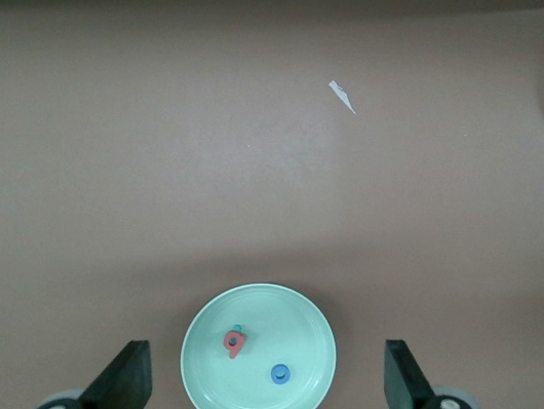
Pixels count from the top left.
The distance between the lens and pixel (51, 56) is 51.7 cm.
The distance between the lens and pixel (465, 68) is 54.1 cm.
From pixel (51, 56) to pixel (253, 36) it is 25.8 cm.
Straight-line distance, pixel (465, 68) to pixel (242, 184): 35.3 cm.
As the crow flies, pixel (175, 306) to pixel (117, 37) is 35.9 cm.
